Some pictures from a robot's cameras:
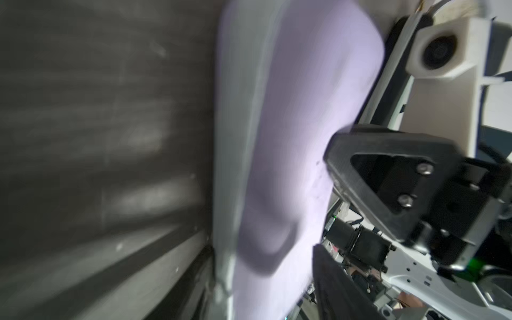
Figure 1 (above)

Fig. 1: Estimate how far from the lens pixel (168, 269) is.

Around 9.4 cm.

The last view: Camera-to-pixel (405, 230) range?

Pixel (405, 230) sits about 10.1 cm away.

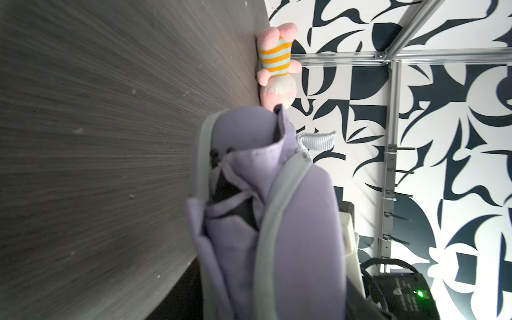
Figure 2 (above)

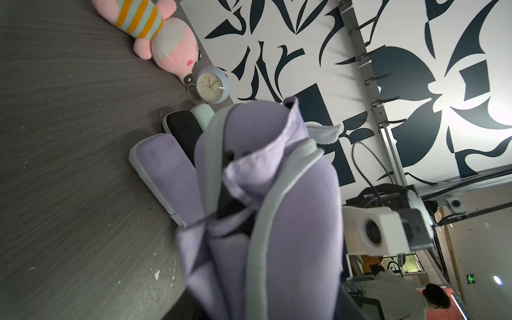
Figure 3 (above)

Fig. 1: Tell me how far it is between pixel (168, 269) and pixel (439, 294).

That's roughly 43.6 cm.

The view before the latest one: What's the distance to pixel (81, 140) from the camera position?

It's roughly 9.7 cm from the lens.

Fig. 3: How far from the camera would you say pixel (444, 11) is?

49.1 cm from the camera.

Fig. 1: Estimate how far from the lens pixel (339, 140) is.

7.8 cm.

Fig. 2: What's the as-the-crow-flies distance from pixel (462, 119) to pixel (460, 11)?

That's roughly 33.5 cm.

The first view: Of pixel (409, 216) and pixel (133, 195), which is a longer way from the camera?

Pixel (409, 216), it's more distant.

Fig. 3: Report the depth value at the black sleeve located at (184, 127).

That's 36.6 cm.

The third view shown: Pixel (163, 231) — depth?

29.9 cm, roughly.

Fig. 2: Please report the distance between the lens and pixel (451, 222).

About 62.3 cm.

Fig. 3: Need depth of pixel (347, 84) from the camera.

Somewhere near 62.6 cm.

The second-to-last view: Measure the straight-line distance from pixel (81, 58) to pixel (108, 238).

~10.1 cm

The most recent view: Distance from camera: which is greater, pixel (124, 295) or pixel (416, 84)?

Pixel (416, 84), it's more distant.

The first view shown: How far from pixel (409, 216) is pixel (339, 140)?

Somewhere around 6.7 cm.

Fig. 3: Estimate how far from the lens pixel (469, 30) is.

49.4 cm.

